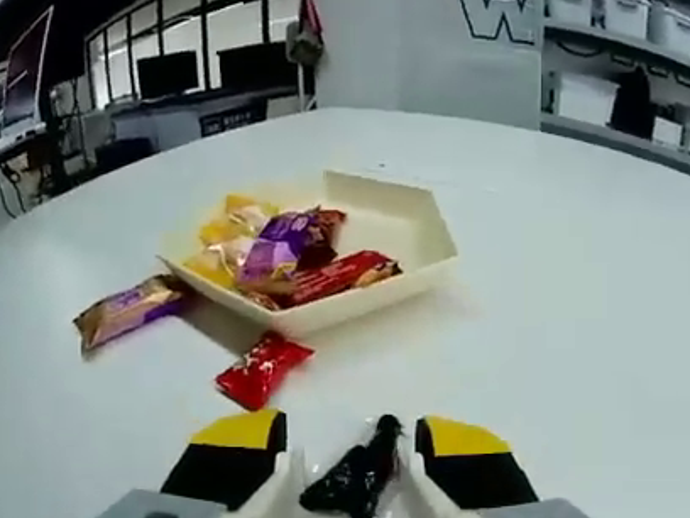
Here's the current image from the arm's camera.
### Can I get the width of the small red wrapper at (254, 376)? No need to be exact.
Best guess: 2 centimeters.

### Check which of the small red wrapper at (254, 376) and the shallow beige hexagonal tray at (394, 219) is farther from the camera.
The shallow beige hexagonal tray is further away.

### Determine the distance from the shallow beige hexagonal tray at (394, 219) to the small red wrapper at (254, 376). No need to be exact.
It's about 20 centimeters.

